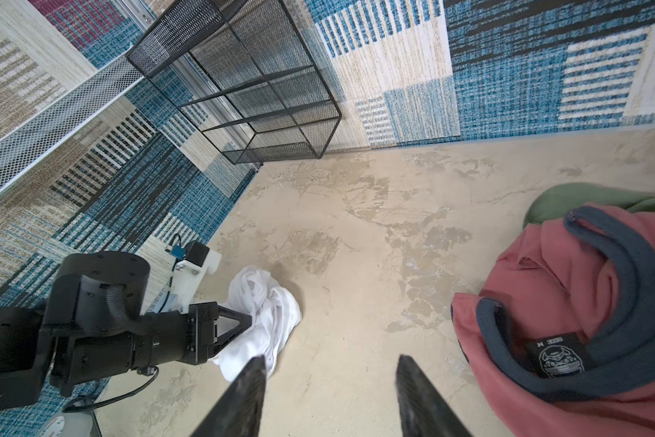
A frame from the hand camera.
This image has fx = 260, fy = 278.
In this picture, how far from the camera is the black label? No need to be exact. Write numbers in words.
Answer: twenty centimetres
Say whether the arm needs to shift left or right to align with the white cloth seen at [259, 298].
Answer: left
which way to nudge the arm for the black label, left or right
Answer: right
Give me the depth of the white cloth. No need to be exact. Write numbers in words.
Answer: forty-two centimetres
